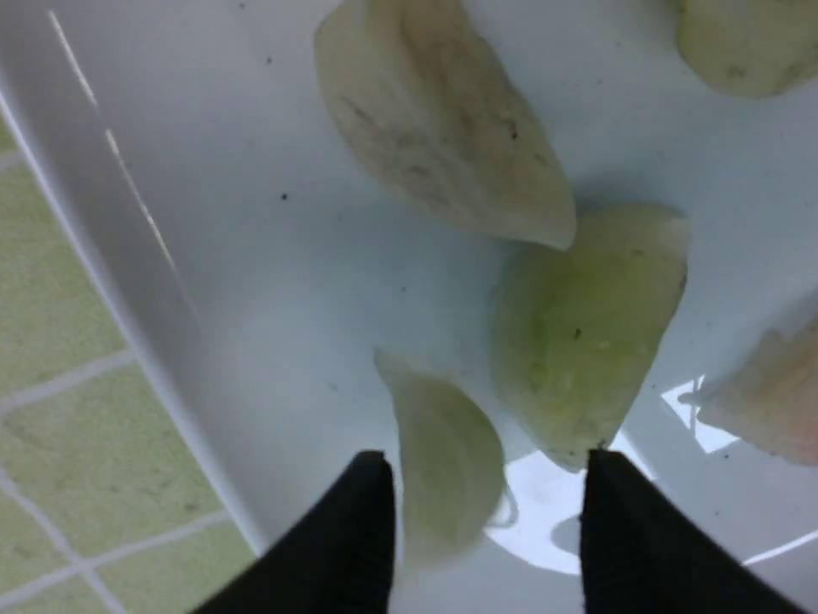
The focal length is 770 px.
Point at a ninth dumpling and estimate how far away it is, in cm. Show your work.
Position in the image: (448, 461)
Edge pixels: (434, 377), (460, 554)
Span in the image = sqrt((460 - 434)^2 + (554 - 377)^2) = 179 px
Real span: about 3.9 cm
Depth = focal length * real span / span in the image = 770 * 3.9 / 179 = 16.8 cm
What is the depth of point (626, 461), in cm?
11.1
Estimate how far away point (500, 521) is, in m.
0.171
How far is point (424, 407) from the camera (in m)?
0.160
